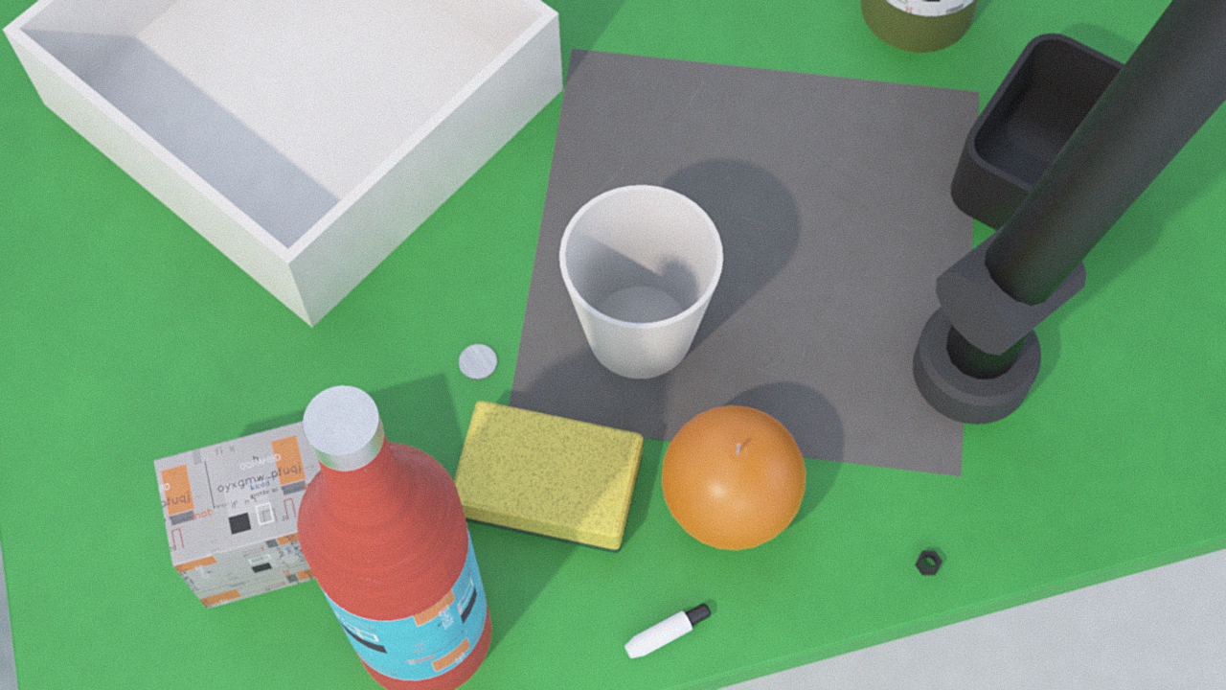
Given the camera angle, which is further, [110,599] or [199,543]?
[110,599]

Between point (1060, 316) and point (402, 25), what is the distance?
0.468 m

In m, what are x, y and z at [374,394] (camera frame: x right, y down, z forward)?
(-0.143, 0.030, 0.997)

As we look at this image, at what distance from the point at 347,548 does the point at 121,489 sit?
0.971 ft

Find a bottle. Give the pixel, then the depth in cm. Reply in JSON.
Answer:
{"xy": [391, 549], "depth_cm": 73.1}

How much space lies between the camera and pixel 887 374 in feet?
3.277

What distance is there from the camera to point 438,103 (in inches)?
42.64

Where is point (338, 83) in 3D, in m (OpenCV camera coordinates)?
(-0.180, -0.171, 1.090)

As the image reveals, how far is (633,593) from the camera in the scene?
3.089ft

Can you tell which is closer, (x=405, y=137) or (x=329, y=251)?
(x=329, y=251)

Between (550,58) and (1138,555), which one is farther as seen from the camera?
(550,58)

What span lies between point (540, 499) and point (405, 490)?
0.717ft

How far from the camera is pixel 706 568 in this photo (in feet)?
3.109

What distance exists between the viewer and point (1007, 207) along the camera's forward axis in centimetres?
101.4

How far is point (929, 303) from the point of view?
3.344 feet

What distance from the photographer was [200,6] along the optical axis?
1118 millimetres

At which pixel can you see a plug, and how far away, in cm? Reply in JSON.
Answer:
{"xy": [667, 631], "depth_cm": 92.0}

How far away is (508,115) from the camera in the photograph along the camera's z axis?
1.050 meters

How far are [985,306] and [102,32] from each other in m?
0.595
